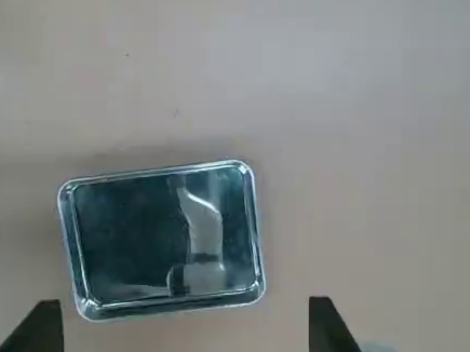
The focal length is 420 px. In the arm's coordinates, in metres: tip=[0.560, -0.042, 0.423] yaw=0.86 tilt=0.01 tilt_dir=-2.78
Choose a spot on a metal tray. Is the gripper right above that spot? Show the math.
Metal tray: at (161, 239)
Spot straight below the gripper: (211, 160)
Offset right in the image ≈ -0.070 m
Offset up in the image ≈ -0.109 m
Image right, in the arm's axes = (cos(yaw), sin(yaw)) = (cos(0.86), sin(0.86)) = (0.652, 0.758)
Image up, in the arm's axes = (-sin(yaw), cos(yaw)) = (-0.758, 0.652)
Move = offset right × image right + offset up × image up = -0.070 × (0.652, 0.758) + (-0.109) × (-0.758, 0.652) = (0.037, -0.124) m
Goal = tip + move = (0.560, -0.042) + (0.037, -0.124) = (0.597, -0.166) m
Length of the move = √(0.037² + (-0.124)²) = 0.129 m
Lined up (within 0.02 m)? 0.129 ≥ 0.02, so no
